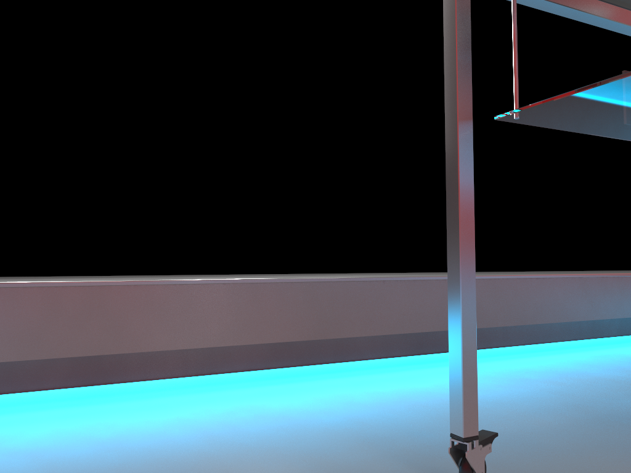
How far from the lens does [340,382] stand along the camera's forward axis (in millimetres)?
1328

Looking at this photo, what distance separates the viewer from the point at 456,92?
0.68m

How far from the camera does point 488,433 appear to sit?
2.34 feet

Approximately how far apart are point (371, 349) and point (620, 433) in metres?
0.81

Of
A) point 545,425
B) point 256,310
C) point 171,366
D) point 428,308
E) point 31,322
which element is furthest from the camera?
point 428,308

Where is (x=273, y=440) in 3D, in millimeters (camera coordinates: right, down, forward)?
(-68, 331, 889)

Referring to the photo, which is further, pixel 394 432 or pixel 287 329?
pixel 287 329

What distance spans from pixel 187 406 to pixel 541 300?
115 centimetres

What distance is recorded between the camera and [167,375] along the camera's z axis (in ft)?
4.53

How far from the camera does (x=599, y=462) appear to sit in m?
0.78

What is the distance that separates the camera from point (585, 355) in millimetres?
1705

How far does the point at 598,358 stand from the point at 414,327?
0.62 m

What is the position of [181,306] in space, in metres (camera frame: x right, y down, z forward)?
(-0.30, 0.15, 1.21)

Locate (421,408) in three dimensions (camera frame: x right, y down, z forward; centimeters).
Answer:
(21, 34, 108)

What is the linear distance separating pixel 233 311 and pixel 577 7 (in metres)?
0.89

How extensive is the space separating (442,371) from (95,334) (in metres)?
0.87

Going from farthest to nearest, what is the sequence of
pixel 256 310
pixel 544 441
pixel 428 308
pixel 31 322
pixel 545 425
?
pixel 428 308 > pixel 256 310 > pixel 31 322 > pixel 545 425 > pixel 544 441

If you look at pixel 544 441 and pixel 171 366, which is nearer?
pixel 544 441

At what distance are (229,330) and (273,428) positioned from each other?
35 cm

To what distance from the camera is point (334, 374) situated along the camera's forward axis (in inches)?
56.2

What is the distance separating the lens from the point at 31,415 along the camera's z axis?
1.04m

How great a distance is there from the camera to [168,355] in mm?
1385

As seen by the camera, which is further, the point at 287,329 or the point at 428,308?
the point at 428,308
